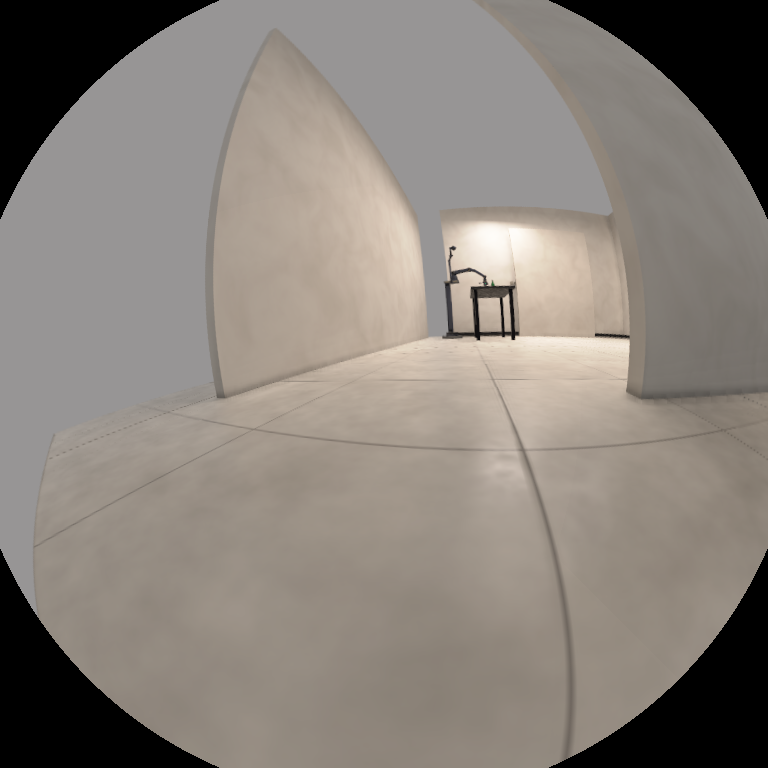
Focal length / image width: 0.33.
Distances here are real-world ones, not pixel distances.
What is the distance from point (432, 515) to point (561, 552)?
0.126 meters

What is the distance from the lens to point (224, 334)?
781mm

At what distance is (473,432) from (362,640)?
347 mm

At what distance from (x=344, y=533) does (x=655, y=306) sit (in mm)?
793

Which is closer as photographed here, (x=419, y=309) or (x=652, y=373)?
(x=652, y=373)

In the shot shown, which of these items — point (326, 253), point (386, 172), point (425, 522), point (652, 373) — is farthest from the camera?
point (386, 172)

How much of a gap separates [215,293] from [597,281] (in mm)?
5854

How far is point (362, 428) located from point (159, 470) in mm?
381

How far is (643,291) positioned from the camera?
34.6 cm

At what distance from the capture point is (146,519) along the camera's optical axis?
0.170 m

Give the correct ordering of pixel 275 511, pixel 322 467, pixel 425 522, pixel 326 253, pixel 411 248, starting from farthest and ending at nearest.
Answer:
pixel 411 248 > pixel 326 253 > pixel 322 467 > pixel 275 511 > pixel 425 522

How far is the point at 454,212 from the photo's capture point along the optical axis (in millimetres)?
4128

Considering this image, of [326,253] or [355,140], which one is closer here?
[326,253]

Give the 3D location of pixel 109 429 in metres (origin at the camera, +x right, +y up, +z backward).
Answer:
(-0.894, -0.148, -0.455)

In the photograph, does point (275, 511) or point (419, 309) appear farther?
point (419, 309)

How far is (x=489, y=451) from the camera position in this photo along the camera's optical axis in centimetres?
32.3

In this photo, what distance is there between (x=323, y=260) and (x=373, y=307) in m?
0.840

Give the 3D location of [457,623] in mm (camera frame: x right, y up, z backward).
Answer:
(46, -149, -101)

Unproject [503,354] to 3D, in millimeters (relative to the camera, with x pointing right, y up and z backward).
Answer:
(747, 184, -1446)

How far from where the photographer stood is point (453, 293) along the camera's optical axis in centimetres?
455.2

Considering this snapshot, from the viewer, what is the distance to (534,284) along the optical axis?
384.6cm

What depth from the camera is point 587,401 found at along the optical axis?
0.457 m

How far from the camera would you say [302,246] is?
1.183 meters
